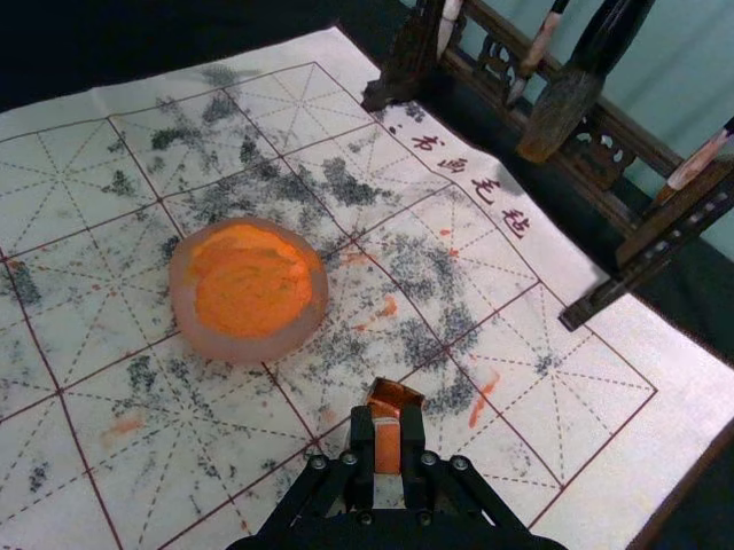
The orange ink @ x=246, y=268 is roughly 7 centimeters across.
